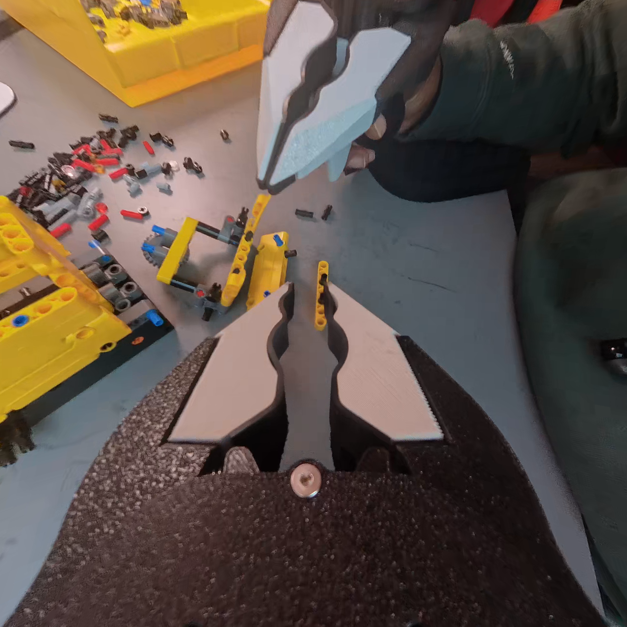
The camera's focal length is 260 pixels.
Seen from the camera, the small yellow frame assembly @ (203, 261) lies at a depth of 20.2cm.
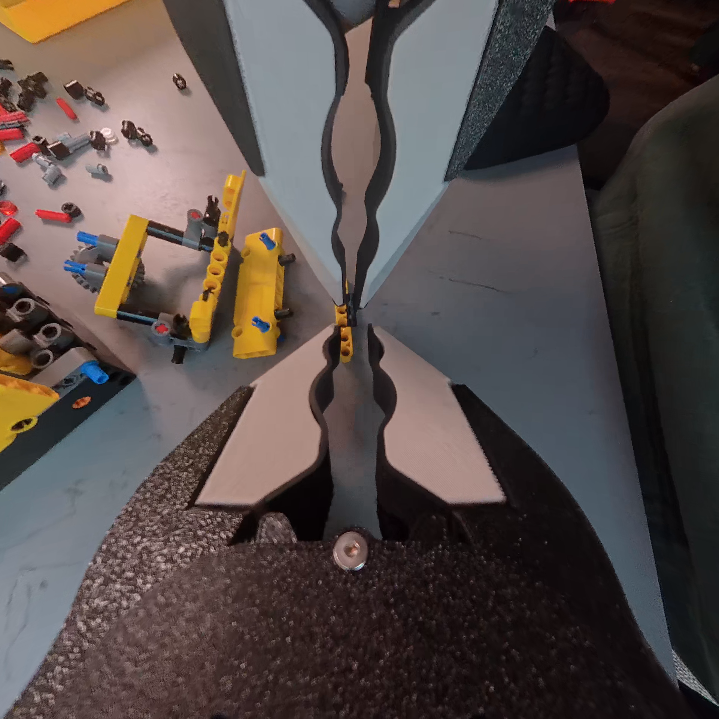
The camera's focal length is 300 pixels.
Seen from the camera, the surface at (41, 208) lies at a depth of 17.1cm.
